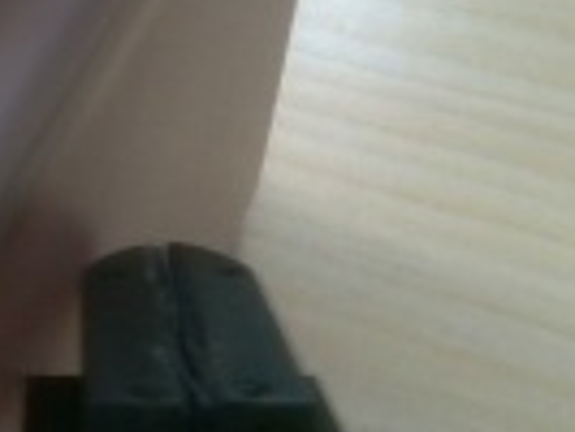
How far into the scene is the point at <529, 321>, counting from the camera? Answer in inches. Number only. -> 8.5
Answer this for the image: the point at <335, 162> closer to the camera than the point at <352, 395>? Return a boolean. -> False
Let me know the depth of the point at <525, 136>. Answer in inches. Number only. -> 9.9
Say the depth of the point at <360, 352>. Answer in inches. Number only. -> 8.1
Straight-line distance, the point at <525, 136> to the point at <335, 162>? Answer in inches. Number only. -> 1.9
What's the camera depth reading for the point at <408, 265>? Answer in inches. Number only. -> 8.7
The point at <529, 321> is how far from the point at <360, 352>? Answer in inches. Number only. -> 1.5
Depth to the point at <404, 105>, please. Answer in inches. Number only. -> 9.9
